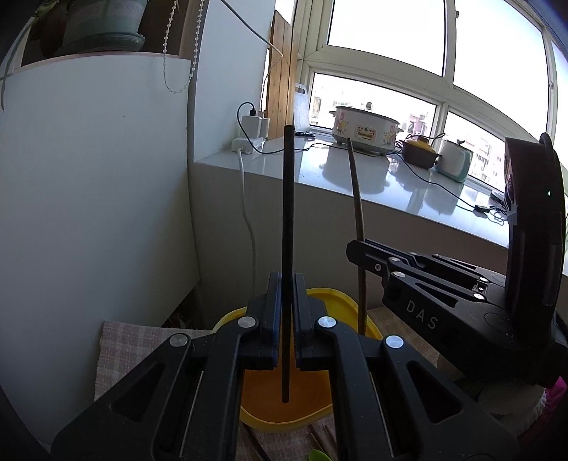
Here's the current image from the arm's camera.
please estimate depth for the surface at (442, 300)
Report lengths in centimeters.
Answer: 7.7 centimetres
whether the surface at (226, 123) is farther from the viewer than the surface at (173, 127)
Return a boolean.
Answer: True
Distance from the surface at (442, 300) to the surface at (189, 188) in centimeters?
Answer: 44.0 centimetres
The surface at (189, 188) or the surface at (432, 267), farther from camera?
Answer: The surface at (189, 188)
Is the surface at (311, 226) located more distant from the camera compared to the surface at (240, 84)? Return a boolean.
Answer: False
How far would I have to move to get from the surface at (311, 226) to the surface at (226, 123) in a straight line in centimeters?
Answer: 29.8 centimetres
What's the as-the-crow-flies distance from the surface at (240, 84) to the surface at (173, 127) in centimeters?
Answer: 22.8 centimetres
